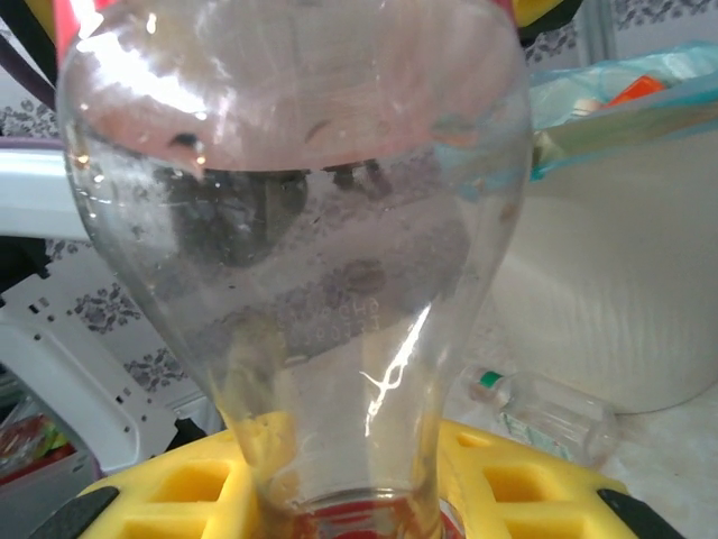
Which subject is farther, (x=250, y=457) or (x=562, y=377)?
(x=562, y=377)

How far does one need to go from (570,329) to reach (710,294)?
4.67 inches

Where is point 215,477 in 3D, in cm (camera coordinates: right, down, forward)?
(-2.3, 3.3, 7.1)

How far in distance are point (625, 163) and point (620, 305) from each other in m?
0.132

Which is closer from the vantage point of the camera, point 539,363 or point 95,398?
point 95,398

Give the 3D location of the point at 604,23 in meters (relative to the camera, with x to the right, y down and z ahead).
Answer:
(0.375, -0.385, 0.669)

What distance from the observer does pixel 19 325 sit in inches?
13.68

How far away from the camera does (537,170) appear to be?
0.324m

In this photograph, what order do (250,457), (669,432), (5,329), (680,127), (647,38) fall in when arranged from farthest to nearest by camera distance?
1. (647,38)
2. (669,432)
3. (5,329)
4. (680,127)
5. (250,457)

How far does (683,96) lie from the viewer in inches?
11.49

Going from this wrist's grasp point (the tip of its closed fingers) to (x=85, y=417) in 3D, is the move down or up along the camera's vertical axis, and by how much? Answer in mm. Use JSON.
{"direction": "down", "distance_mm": 91}

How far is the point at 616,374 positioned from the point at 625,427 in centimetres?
6.0

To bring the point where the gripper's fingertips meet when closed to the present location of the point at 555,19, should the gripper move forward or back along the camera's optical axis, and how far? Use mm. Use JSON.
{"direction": "forward", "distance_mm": 43}

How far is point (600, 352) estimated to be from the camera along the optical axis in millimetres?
412

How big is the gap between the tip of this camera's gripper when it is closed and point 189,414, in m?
0.715

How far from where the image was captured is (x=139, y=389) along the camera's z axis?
16.65 inches

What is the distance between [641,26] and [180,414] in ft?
3.034

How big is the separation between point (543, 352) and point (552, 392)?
0.046m

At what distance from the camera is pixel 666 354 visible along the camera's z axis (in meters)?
0.401

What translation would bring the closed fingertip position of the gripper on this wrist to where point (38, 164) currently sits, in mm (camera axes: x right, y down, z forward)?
(-201, -104, 180)

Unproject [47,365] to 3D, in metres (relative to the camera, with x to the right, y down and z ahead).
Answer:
(-0.260, 0.076, 0.364)

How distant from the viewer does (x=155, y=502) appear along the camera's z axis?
0.203 feet

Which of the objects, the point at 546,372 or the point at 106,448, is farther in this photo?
the point at 546,372

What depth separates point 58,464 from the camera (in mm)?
718

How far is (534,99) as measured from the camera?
530mm

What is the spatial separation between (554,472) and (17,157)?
340 millimetres

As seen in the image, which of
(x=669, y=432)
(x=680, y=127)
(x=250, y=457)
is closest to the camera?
(x=250, y=457)
